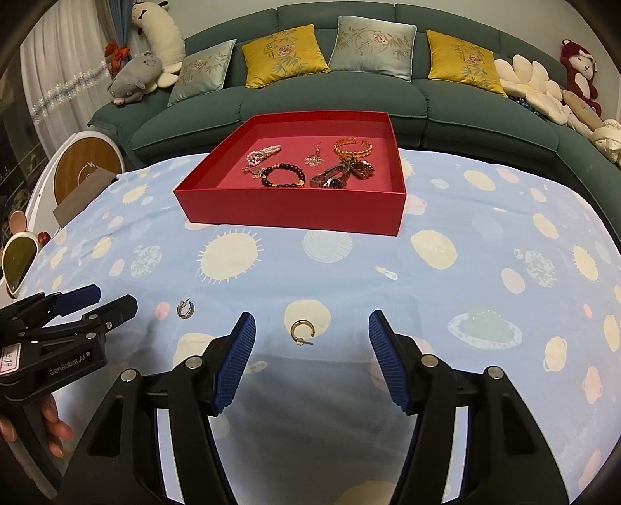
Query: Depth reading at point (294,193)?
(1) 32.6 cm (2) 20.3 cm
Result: (2) 20.3 cm
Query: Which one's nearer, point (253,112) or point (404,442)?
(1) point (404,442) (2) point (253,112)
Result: (1) point (404,442)
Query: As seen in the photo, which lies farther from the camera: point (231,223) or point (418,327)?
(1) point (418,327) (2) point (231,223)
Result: (2) point (231,223)
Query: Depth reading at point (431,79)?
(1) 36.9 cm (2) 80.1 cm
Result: (2) 80.1 cm
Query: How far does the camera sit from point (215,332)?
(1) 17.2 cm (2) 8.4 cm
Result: (1) 17.2 cm
